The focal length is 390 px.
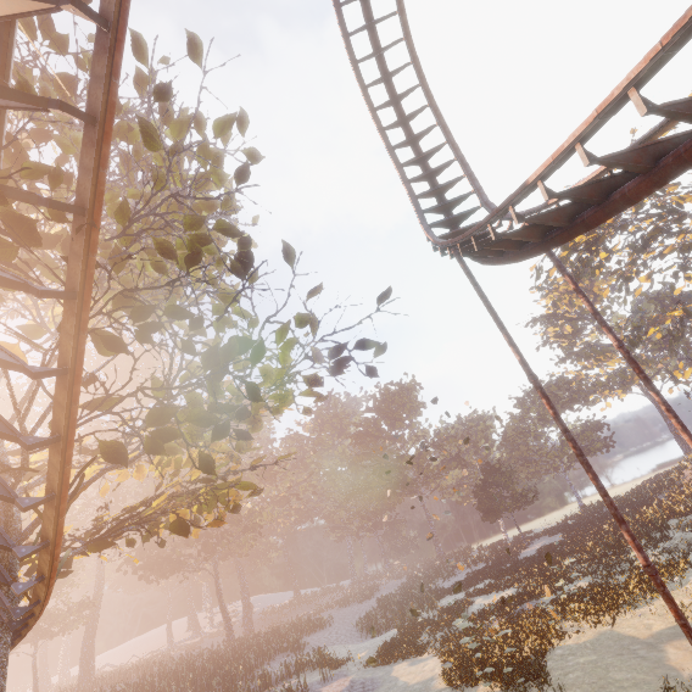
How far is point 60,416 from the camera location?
483cm

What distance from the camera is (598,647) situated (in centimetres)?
1376

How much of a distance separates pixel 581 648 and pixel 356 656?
1623 centimetres

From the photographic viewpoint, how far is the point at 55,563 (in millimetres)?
5855

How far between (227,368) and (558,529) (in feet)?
156

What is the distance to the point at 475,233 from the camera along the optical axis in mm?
8800

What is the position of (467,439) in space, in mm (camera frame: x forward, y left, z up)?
(15419, -4864, -3738)

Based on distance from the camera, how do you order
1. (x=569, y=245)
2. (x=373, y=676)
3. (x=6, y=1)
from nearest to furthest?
1. (x=6, y=1)
2. (x=373, y=676)
3. (x=569, y=245)

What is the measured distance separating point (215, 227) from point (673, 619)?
19926 millimetres

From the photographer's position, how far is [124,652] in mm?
76031

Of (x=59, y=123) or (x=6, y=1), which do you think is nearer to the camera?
(x=6, y=1)

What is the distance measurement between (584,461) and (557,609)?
15.7 m

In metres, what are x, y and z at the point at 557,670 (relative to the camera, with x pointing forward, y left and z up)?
(13.14, -7.35, -11.28)

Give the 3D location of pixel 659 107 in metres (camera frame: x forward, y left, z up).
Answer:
(4.64, -3.74, 2.83)

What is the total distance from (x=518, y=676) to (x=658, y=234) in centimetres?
3166

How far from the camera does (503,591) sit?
2609 centimetres

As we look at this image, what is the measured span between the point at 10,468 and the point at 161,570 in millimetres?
45773

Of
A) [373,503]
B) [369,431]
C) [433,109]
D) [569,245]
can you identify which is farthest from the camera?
[373,503]

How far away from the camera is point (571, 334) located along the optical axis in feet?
200

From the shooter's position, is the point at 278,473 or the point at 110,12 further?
the point at 278,473

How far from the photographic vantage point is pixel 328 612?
52.1 m

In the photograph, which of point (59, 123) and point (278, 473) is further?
point (278, 473)

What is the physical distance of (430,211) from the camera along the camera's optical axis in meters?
14.3
